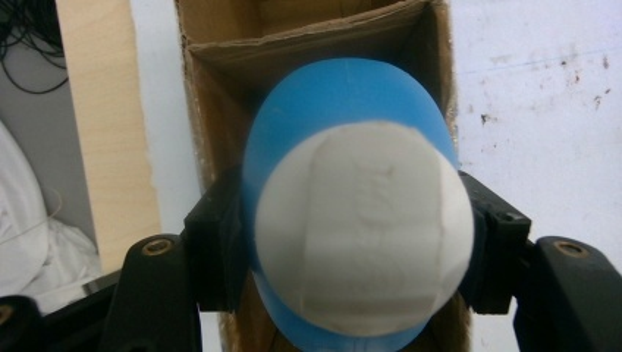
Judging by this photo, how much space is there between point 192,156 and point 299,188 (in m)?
0.261

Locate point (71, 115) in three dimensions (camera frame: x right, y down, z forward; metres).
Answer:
(-0.788, -0.201, 1.036)

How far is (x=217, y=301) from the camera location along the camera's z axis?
7.8cm

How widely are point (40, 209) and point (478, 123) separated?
1.299 m

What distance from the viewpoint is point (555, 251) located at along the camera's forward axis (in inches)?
2.71

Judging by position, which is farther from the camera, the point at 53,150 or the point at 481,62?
the point at 53,150

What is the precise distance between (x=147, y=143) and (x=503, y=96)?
12.91 inches

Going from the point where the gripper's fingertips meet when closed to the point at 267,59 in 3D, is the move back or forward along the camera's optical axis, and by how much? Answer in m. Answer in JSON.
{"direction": "forward", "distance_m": 0.023}

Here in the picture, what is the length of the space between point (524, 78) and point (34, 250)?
52.56 inches

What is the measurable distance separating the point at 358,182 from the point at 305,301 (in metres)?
0.027

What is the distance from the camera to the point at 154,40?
301 millimetres

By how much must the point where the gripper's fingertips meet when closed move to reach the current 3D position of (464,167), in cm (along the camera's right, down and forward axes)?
(12.2, -1.5, 15.9)

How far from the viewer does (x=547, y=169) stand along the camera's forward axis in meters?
0.266

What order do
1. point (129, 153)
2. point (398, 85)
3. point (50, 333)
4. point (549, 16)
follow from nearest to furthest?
point (50, 333) < point (398, 85) < point (549, 16) < point (129, 153)

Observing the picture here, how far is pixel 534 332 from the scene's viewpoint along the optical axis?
69 mm

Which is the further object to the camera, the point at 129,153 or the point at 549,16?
the point at 129,153

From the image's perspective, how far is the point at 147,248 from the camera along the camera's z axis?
0.072 meters

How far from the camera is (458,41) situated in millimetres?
267

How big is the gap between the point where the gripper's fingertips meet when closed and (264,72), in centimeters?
7.5

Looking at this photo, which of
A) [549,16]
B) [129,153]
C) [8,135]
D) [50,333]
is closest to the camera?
[50,333]

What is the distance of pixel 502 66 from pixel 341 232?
0.273 metres

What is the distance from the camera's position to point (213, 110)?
138 mm

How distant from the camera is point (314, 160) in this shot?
6.7cm

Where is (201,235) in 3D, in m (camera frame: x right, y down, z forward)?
(-0.025, 0.014, 0.074)

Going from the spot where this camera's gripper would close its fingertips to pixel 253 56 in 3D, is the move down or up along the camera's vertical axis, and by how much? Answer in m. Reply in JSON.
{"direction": "up", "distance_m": 0.057}

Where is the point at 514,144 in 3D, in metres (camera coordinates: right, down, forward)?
(0.171, -0.027, 0.268)

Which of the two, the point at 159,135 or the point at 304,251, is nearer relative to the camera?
the point at 304,251
